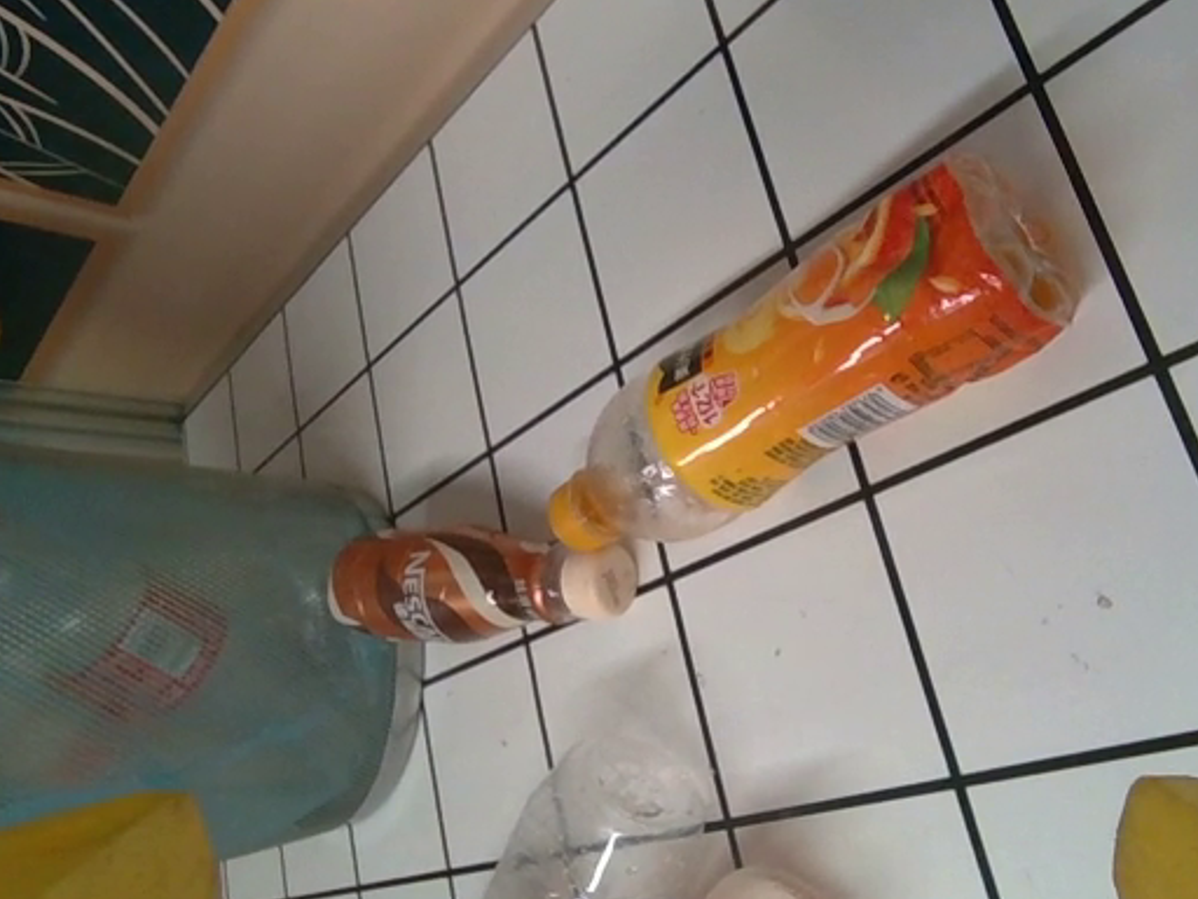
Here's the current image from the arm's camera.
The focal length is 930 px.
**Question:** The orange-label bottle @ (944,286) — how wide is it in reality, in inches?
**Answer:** 2.1in

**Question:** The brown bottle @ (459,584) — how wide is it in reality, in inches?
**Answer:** 1.9in

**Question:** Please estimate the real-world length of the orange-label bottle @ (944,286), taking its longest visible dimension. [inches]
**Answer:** 5.1in

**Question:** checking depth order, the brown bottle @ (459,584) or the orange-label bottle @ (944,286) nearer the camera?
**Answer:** the orange-label bottle

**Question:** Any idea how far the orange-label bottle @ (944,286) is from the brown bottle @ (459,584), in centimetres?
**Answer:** 24.9cm

